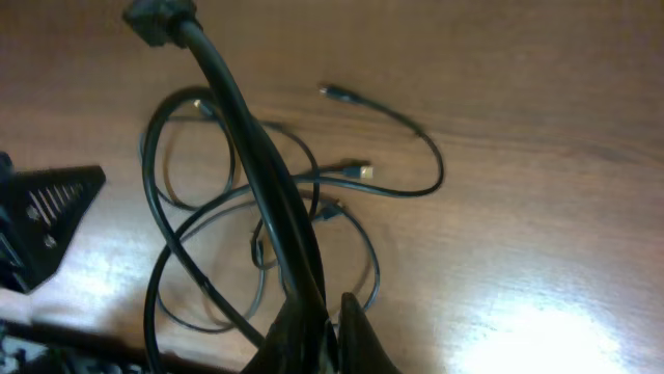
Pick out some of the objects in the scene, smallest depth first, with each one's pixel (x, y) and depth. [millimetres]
black plastic part: [351, 171]; 379 mm
black plastic part: [332, 91]; 380 mm
black plastic part: [330, 211]; 385 mm

